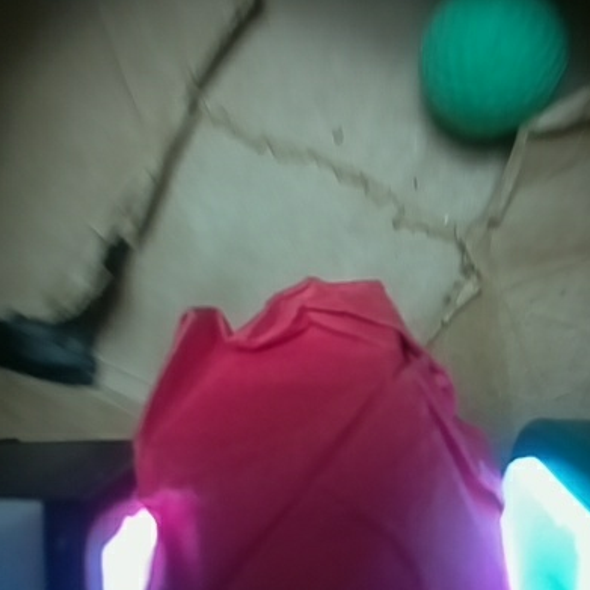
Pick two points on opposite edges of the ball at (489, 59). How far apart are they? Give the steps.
Physical size ≈ 3.8 cm
Edge pixels: (420, 59), (568, 59)
Size in pixels = 568 - 420 = 148 px
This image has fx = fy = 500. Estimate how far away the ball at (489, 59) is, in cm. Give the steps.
Distance = focal length × physical size / size in pixels = 500 × 3.8 / 148 = 12.8 cm
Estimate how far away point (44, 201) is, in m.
0.167
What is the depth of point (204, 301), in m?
0.168
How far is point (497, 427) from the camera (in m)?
0.165
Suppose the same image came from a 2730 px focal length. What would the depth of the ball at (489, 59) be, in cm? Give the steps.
Distance = focal length × physical size / size in pixels = 2730 × 3.8 / 148 = 70.1 cm
